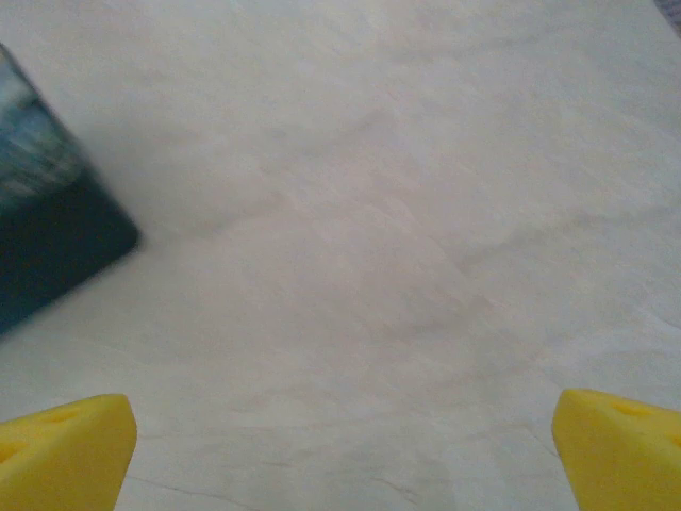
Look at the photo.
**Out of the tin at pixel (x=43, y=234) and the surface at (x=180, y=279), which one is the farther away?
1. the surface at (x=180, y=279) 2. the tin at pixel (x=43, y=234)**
1

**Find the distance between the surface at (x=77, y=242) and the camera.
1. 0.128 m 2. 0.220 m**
2

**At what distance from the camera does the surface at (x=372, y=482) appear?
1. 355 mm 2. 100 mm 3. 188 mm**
3

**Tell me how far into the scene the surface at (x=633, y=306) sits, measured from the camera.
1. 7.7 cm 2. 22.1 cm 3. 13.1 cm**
2

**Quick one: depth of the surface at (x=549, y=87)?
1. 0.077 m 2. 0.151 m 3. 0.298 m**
3

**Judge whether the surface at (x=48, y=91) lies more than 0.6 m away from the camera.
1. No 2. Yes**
1

